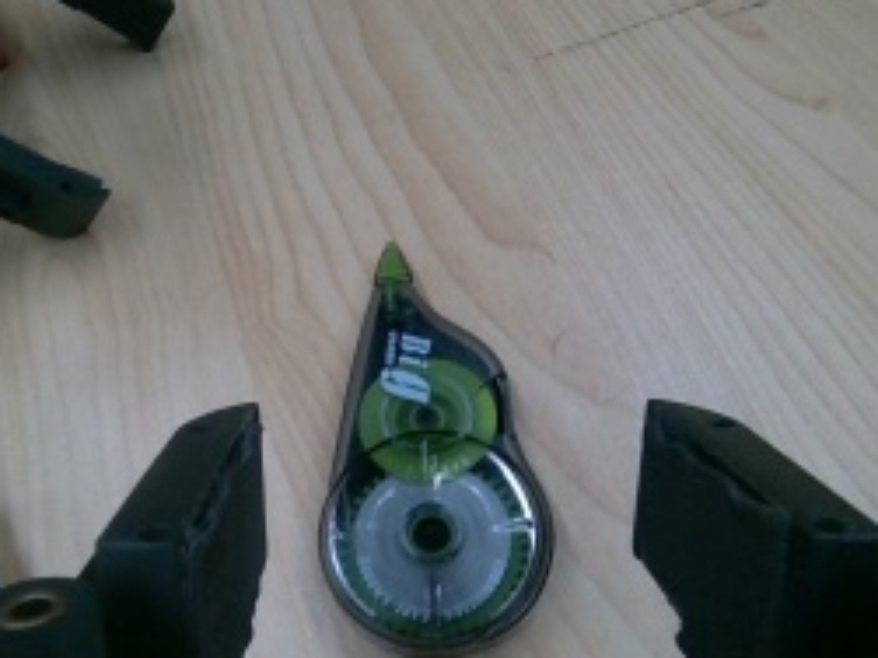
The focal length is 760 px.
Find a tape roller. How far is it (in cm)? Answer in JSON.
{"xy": [435, 523], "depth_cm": 15.9}
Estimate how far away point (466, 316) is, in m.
0.197
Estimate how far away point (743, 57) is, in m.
0.230
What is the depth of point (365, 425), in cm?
17.0
